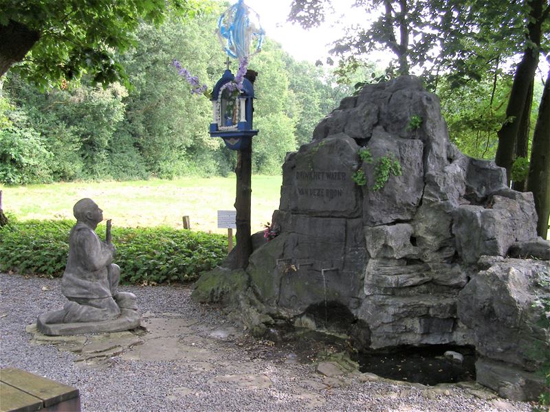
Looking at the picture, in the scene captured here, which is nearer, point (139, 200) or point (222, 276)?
point (222, 276)

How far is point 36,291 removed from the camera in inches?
369

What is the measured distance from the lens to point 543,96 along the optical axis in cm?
998

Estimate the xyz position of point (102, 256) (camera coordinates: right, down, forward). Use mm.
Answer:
(-2315, 679, 6633)

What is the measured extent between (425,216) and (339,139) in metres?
1.68

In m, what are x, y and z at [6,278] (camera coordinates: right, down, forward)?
(-5.61, 1.52, 10.32)

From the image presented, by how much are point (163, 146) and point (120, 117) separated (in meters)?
5.58

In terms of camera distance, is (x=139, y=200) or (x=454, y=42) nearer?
(x=454, y=42)

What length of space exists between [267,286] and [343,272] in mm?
1305

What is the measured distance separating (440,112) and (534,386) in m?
4.17

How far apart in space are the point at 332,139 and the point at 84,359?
178 inches

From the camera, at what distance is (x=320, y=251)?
24.6 feet

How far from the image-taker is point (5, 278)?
406 inches

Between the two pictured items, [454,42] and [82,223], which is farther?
[454,42]

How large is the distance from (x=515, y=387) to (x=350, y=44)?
8604mm

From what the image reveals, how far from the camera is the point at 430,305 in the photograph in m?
6.76

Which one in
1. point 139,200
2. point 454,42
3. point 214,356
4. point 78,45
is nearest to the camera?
point 214,356

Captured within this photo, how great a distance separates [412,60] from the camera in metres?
10.2

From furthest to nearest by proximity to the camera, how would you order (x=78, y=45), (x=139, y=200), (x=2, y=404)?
(x=139, y=200), (x=78, y=45), (x=2, y=404)

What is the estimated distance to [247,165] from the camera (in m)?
8.66

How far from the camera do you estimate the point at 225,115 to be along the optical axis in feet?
28.1

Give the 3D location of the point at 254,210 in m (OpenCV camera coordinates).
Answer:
(-0.90, 0.20, 22.02)

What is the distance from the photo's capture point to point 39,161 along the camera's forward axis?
86.1ft
